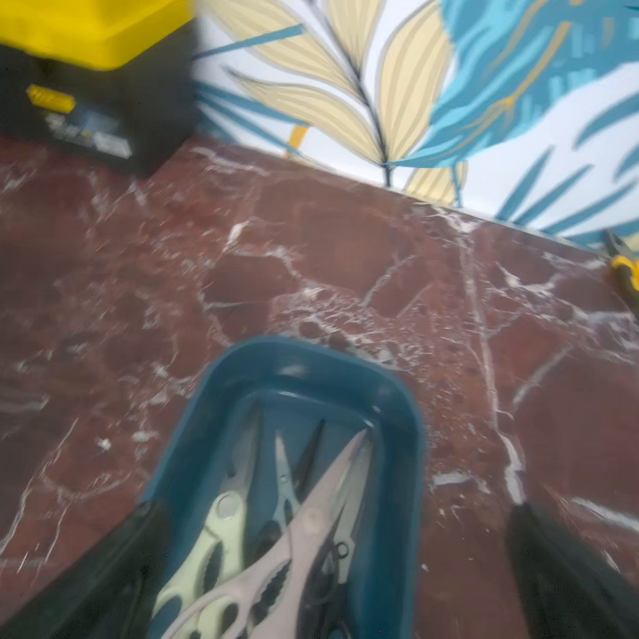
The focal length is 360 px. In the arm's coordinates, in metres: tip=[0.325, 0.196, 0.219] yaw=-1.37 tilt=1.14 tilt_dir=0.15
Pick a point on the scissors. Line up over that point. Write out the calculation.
Scissors: pixel (304, 544)
Going straight down, the gripper lands at: (304, 580)
Gap right in the image ≈ -0.001 m
Gap up in the image ≈ 0.019 m
Image right, in the arm's axes = (cos(yaw), sin(yaw)) = (cos(-1.37), sin(-1.37)) = (0.199, -0.980)
Image up, in the arm's axes = (-sin(yaw), cos(yaw)) = (0.980, 0.199)
Move = gap right · image right + gap up · image up = -0.001 · (0.199, -0.980) + 0.019 · (0.980, 0.199) = (0.018, 0.005) m
Target = tip + move = (0.325, 0.196) + (0.018, 0.005) = (0.343, 0.201) m
Distance to move = √(0.018² + 0.005²) = 0.019 m
Already lined up (within 0.02 m)? 0.019 < 0.02, so yes
